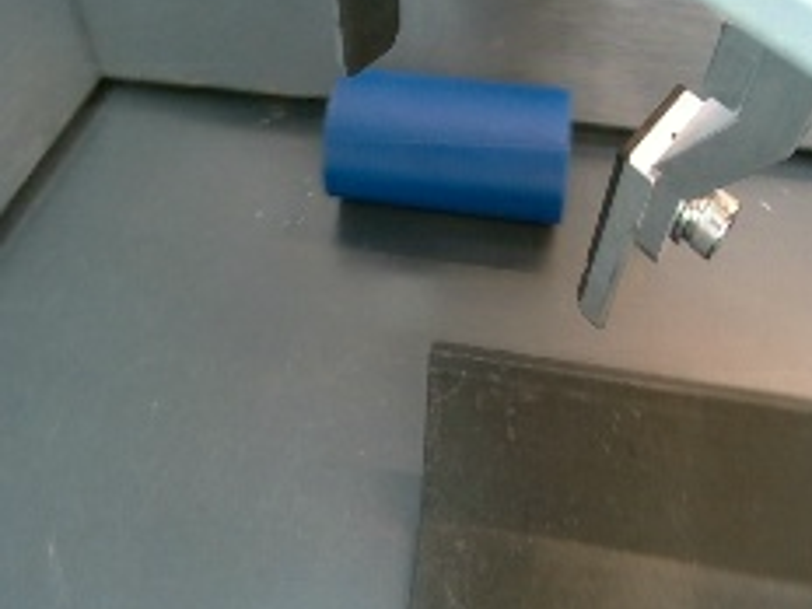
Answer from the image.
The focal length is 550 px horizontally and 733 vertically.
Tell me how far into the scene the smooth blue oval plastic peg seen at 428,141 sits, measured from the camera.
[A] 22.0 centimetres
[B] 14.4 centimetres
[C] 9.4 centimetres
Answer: A
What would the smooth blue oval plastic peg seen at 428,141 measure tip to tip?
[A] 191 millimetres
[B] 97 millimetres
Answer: B
